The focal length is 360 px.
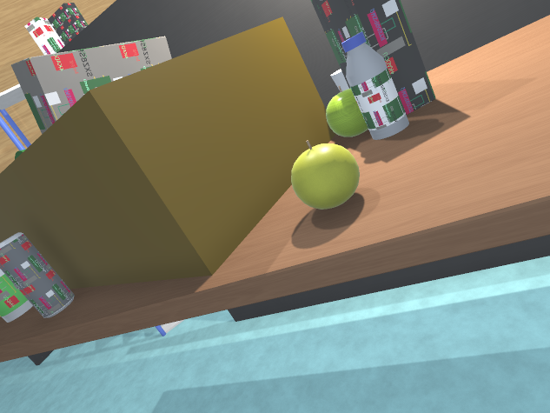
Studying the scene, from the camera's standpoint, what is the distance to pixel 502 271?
3.658 feet

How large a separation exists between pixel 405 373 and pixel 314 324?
390 mm

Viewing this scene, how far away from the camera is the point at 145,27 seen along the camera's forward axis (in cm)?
106.5

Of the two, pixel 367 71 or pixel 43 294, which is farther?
pixel 43 294

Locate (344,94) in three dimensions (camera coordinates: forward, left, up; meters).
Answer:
(0.567, -0.107, 0.173)

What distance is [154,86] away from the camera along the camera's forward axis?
15.15 inches

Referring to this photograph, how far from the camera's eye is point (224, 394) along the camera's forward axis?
3.991ft

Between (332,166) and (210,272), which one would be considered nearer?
(332,166)

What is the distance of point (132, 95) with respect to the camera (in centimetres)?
36.2

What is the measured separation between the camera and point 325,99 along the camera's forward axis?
103.4 centimetres

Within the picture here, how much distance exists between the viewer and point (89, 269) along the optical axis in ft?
1.830

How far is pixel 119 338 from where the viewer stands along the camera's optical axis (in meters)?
1.971

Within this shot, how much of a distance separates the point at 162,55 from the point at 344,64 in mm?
317

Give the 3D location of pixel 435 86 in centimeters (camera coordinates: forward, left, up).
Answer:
(62.6, -27.0, 20.2)

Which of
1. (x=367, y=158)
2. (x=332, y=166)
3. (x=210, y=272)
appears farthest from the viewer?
(x=367, y=158)

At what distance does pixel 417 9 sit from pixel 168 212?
829 mm

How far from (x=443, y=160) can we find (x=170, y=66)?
1.012ft
